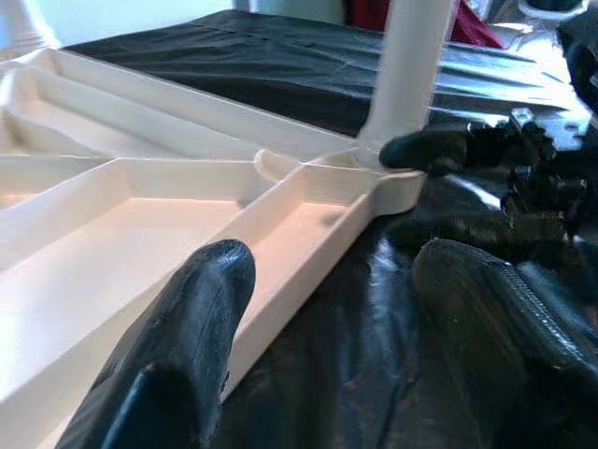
whether the point at (x=376, y=114) is farther from the viewer than the point at (x=229, y=158)
Reply YES or NO.
NO
whether the point at (x=554, y=221) is farther from the viewer than the point at (x=193, y=355)
Reply YES or NO.
YES
whether the point at (x=446, y=35) is farther from the viewer than the point at (x=307, y=187)
Reply YES or NO.
NO
Please tell me the depth of the point at (x=21, y=127) as seen from the camera.
12.5 in
need distance the point at (x=21, y=127) to the point at (x=307, y=187)
10.0 in
Between the point at (x=193, y=355) and the point at (x=376, y=114), what's the distance?
8.5 in
